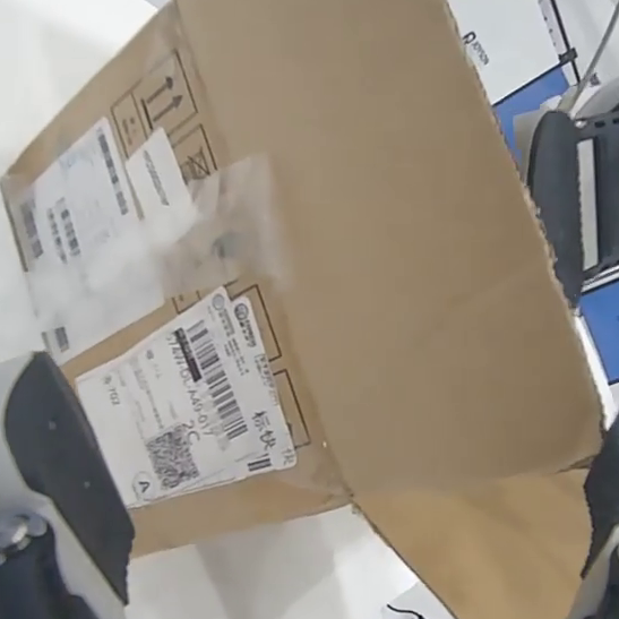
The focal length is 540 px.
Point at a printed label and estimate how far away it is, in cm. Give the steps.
Location: (183, 414)
Endpoints: (159, 330), (206, 488)
Span in the image = √((206 − 159)² + (488 − 330)²) = 165 px
True span ≈ 7.7 cm
Distance from the camera = focal length × true span / span in the image = 540 × 7.7 / 165 = 25.2 cm
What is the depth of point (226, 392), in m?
0.234
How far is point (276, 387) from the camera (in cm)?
21.9
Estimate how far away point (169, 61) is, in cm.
23.4
